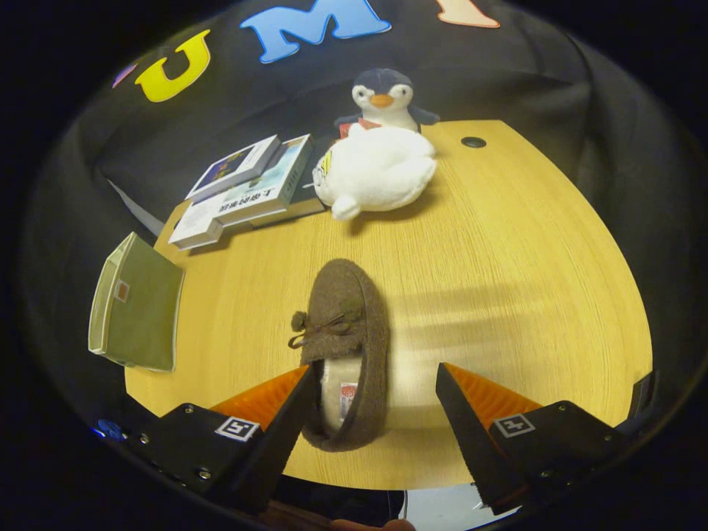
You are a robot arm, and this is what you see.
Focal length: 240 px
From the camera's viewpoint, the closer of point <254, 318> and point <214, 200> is point <254, 318>.
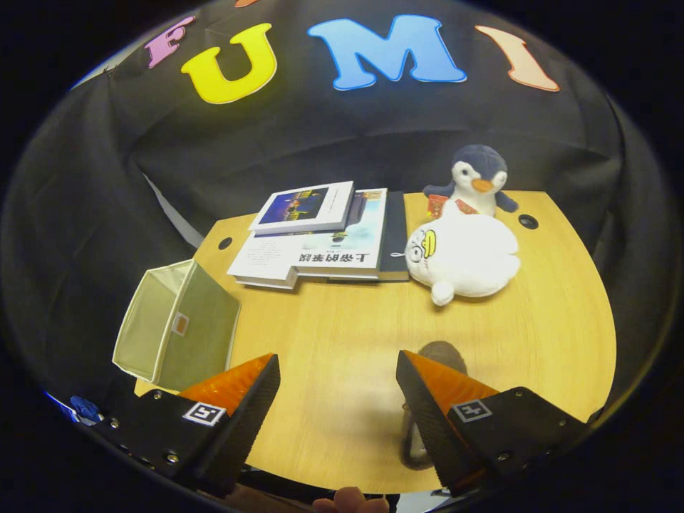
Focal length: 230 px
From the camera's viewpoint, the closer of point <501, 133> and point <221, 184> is point <501, 133>.
